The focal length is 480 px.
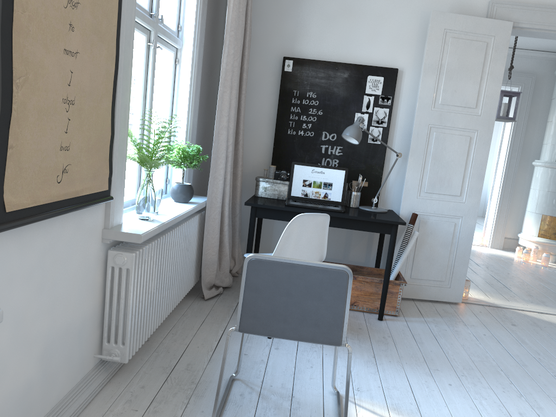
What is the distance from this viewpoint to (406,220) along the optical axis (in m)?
4.00

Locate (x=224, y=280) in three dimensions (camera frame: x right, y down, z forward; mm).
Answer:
(-420, 500, 3782)

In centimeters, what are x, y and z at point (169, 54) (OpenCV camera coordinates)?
(-71, -107, 314)

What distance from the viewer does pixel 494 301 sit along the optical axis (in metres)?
4.37

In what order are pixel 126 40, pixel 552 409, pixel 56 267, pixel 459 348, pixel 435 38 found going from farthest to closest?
pixel 435 38 → pixel 459 348 → pixel 552 409 → pixel 126 40 → pixel 56 267

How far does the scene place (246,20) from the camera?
3.74m

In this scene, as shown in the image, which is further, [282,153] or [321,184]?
[282,153]

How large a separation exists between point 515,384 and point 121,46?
108 inches

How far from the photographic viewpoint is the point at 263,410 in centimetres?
222

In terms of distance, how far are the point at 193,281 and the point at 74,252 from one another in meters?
1.60

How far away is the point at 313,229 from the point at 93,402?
5.01 feet

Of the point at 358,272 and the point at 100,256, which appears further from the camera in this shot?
the point at 358,272

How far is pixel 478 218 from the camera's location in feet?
34.9

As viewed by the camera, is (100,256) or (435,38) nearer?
(100,256)

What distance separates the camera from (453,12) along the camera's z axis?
12.7 ft

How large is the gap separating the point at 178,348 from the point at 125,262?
0.78 m

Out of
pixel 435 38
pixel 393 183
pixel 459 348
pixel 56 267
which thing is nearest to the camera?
pixel 56 267

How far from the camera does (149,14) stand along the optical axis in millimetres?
2654

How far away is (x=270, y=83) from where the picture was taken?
409 centimetres

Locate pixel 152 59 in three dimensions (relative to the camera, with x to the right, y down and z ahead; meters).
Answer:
(-0.71, -0.89, 2.73)

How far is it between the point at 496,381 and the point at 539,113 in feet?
17.3

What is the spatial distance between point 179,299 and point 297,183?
1.32 meters

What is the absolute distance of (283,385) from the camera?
2475 mm
